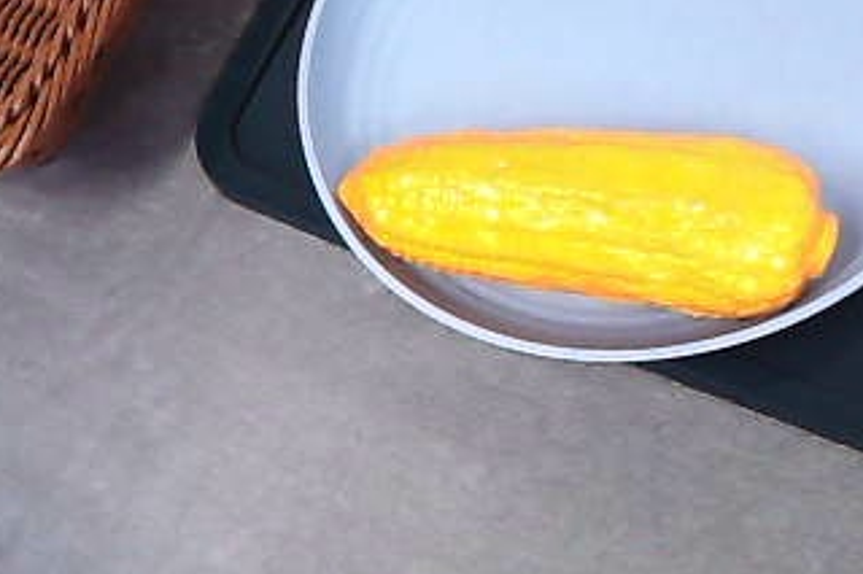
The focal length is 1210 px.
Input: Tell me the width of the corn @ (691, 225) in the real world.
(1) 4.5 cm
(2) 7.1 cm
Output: 1
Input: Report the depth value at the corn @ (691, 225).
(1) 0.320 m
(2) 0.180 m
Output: 1
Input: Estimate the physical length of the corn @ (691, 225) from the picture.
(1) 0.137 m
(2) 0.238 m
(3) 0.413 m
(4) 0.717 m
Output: 1
